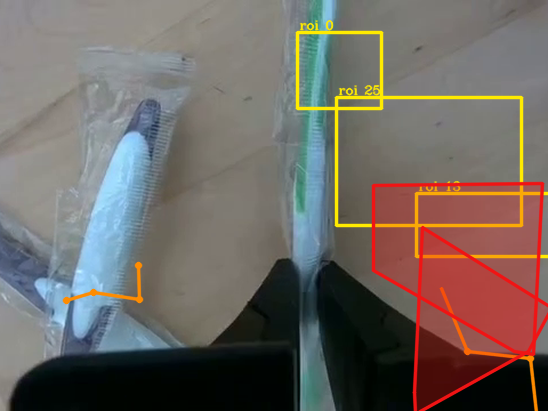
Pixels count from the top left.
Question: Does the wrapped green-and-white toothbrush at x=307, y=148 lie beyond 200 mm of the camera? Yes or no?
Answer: No

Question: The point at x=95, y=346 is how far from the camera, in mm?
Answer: 107 mm

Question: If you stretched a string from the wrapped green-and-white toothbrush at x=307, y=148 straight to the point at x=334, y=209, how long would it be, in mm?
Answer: 19 mm

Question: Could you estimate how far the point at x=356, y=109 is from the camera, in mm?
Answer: 103 mm

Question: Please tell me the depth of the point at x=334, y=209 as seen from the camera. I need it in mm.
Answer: 107 mm

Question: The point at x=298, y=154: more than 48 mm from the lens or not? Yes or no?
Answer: Yes

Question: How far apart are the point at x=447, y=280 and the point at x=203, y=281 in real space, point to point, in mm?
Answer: 72 mm

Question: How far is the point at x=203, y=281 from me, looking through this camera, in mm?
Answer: 117 mm

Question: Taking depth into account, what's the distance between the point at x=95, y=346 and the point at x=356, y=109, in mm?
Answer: 101 mm

